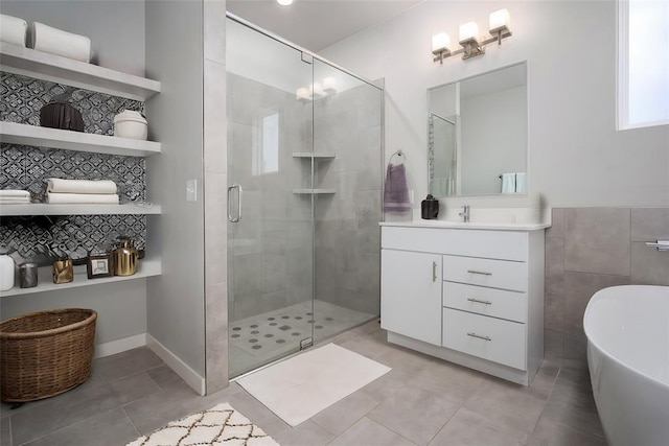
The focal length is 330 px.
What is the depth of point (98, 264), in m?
2.00
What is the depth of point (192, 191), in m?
1.84
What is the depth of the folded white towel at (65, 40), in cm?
185.8
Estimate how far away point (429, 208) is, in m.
2.62
